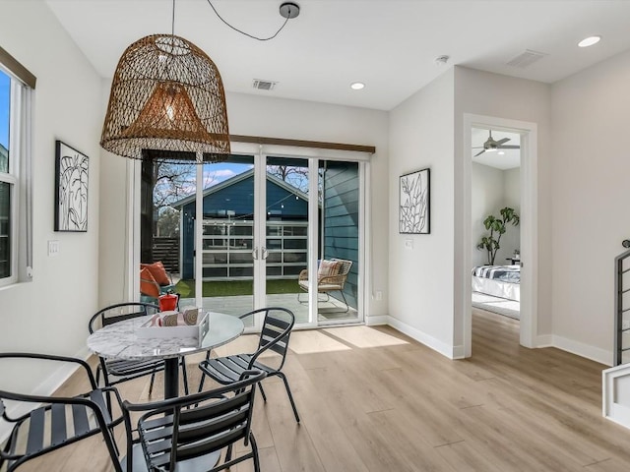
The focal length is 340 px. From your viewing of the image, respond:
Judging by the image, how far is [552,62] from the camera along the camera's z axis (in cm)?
336

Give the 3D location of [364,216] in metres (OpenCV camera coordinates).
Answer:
(0.67, -0.26, 4.66)

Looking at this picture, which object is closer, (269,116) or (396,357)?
(396,357)

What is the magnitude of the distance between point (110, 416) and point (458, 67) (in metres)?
3.96

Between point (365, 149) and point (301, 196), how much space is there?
1047mm

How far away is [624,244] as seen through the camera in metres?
3.08

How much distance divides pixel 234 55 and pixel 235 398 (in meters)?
3.12

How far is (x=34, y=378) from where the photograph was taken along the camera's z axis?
7.88 ft

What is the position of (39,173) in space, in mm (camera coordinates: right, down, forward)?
(-2000, -454, 2500)

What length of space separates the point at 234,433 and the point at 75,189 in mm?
2766

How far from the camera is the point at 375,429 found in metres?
2.21

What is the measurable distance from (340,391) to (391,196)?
2.76m

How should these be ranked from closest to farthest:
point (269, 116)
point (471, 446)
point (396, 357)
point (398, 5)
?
point (471, 446) < point (398, 5) < point (396, 357) < point (269, 116)

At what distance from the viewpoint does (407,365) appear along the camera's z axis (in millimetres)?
3271

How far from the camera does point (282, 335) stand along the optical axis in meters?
2.06

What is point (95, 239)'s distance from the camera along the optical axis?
3.63 metres

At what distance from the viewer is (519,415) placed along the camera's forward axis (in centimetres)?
237

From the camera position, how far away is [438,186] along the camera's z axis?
144 inches

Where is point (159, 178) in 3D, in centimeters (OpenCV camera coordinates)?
(-180, -67, 400)

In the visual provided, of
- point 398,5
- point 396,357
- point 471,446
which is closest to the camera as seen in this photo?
point 471,446

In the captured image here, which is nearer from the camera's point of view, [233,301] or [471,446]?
[471,446]

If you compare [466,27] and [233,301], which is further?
[233,301]

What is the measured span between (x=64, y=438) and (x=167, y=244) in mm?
2776
